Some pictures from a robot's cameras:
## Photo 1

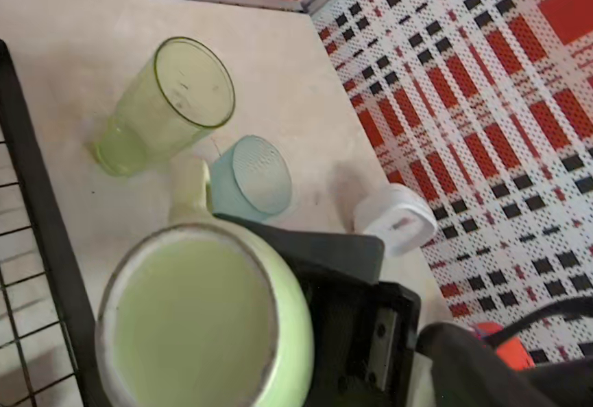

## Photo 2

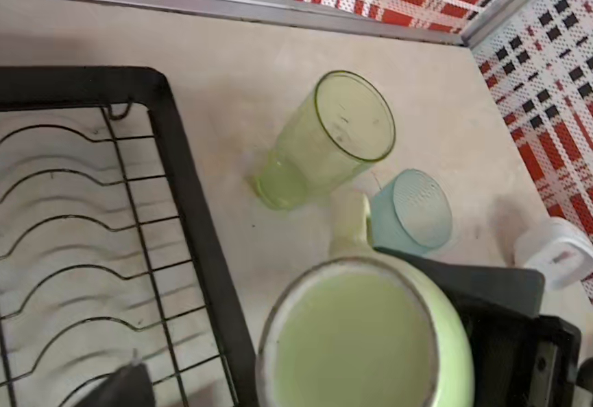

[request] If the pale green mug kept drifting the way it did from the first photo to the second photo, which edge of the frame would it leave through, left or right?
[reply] right
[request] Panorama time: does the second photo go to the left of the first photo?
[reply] yes
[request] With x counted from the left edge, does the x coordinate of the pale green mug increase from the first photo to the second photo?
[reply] yes
